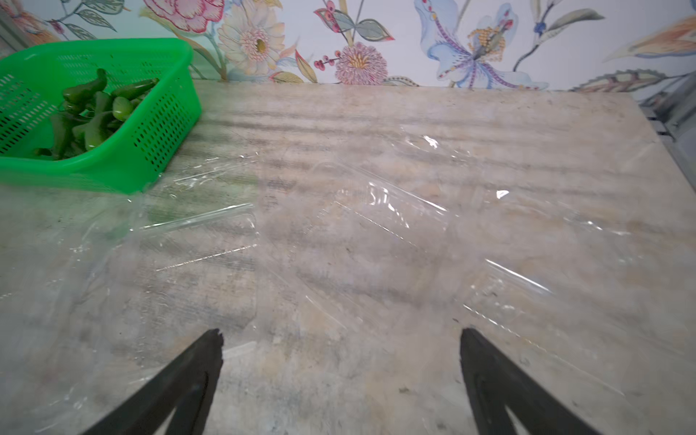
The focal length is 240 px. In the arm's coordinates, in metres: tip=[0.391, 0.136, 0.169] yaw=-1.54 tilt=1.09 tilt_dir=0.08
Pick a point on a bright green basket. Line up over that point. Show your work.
Bright green basket: pixel (124, 165)
Going straight down, the gripper lands at: (359, 376)
Gap right in the picture ≈ -0.287 m
Gap up in the picture ≈ 0.207 m
Picture right, in the arm's axes = (cos(yaw), sin(yaw)) = (cos(-1.54), sin(-1.54)) = (0.031, -1.000)
Picture up, in the arm's axes = (-sin(yaw), cos(yaw)) = (1.000, 0.031)
Move = gap right · picture right + gap up · picture up = -0.287 · (0.031, -1.000) + 0.207 · (1.000, 0.031) = (0.198, 0.293) m
New position = tip + move = (0.391, 0.136) + (0.198, 0.293) = (0.589, 0.429) m
Distance to move = √(0.198² + 0.293²) = 0.354 m
Lined up before the move (within 0.02 m)? 0.354 ≥ 0.02, so no
